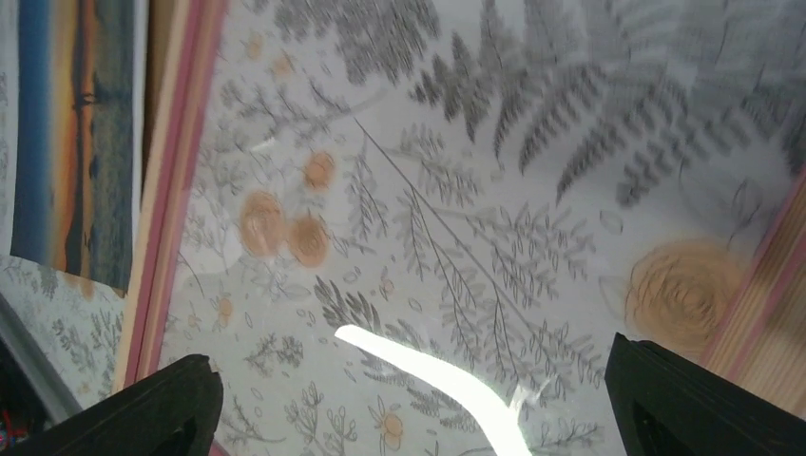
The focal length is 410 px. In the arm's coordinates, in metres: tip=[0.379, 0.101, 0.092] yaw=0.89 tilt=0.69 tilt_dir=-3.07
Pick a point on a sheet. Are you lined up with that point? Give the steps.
Sheet: at (496, 170)
Going straight down, the gripper lands at: (514, 322)
Error right in the picture ~ -0.006 m
Error up in the picture ~ 0.061 m
Picture right, in the arm's axes = (cos(yaw), sin(yaw)) = (cos(0.89), sin(0.89)) = (0.629, 0.777)
Picture up, in the arm's axes = (-sin(yaw), cos(yaw)) = (-0.777, 0.629)
Move = error right * picture right + error up * picture up = -0.006 * (0.629, 0.777) + 0.061 * (-0.777, 0.629) = (-0.051, 0.034) m
New position = tip + move = (0.379, 0.101) + (-0.051, 0.034) = (0.328, 0.135) m
Length of the move = sqrt((-0.051)**2 + 0.034**2) = 0.061 m
Lined up (within 0.02 m)? 0.061 >= 0.02, so no
